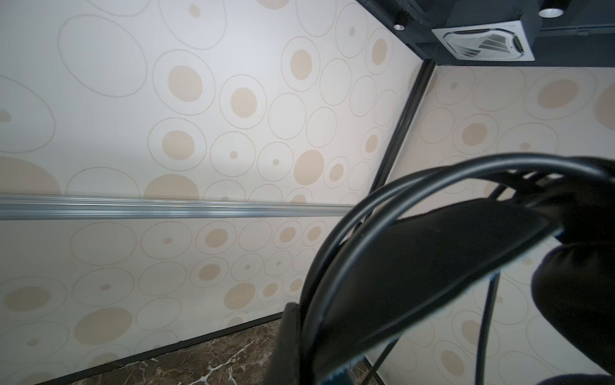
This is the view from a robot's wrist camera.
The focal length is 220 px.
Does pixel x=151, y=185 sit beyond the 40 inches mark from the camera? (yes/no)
no
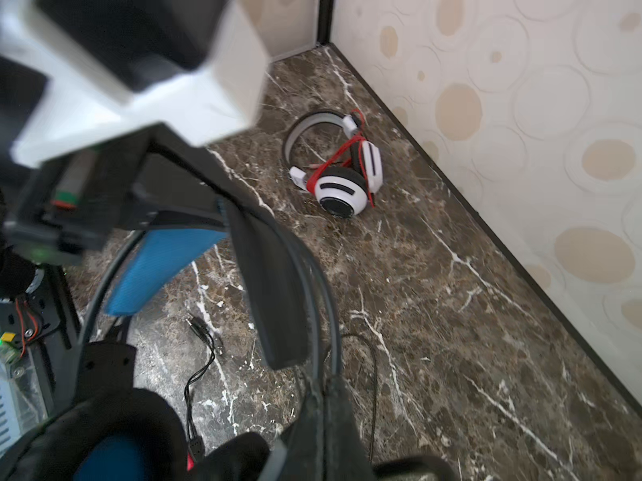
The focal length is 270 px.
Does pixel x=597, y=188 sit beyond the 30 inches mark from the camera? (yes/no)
no
